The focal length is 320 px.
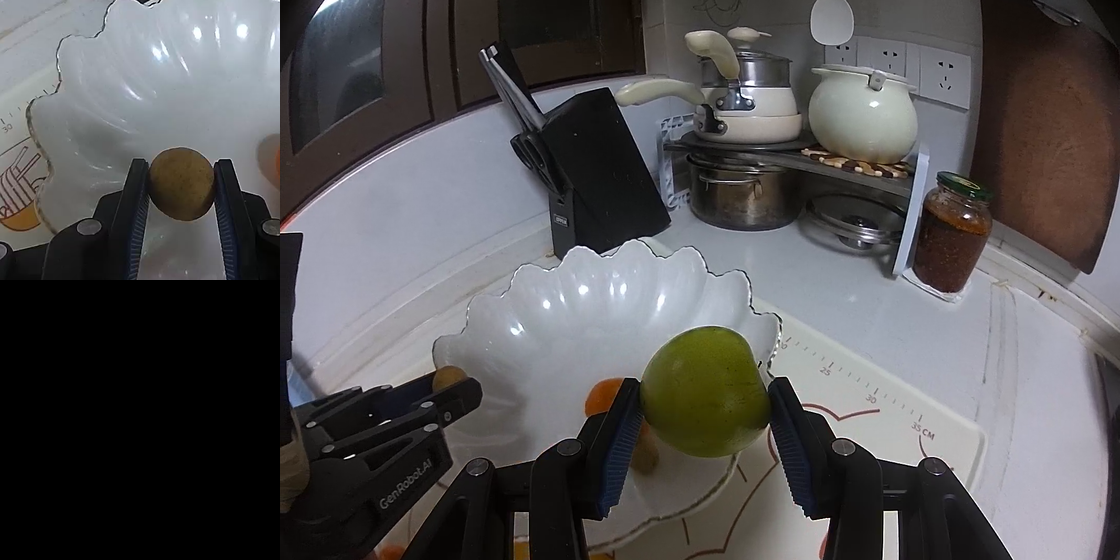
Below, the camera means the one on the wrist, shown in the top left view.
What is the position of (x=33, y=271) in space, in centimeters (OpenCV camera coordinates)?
(-2.8, 3.5, 7.5)

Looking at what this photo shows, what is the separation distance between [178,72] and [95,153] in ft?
0.349

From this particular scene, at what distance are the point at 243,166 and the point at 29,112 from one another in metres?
0.147

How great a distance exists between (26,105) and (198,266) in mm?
199

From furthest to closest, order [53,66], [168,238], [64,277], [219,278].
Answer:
[53,66] > [168,238] > [219,278] > [64,277]

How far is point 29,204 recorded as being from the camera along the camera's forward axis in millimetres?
220

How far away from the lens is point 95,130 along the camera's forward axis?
21.9 centimetres

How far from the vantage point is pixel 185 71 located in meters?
0.265

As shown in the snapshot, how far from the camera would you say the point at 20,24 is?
1.146ft

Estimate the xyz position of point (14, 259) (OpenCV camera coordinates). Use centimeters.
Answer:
(-3.4, 3.3, 7.6)

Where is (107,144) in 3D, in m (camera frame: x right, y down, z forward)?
(-0.023, 0.004, 0.220)

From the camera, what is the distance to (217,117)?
0.808 feet

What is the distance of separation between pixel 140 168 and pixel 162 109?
0.463 feet

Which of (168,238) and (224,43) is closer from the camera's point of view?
(168,238)

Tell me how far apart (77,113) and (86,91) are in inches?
0.83

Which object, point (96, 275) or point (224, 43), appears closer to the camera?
point (96, 275)

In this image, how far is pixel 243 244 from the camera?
0.075 meters

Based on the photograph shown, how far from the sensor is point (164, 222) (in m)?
0.195

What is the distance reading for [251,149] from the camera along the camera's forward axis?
0.225 meters

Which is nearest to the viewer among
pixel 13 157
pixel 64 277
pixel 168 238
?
pixel 64 277

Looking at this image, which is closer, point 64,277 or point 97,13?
point 64,277

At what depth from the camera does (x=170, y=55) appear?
26.1 centimetres

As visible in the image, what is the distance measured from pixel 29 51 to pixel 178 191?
0.896ft
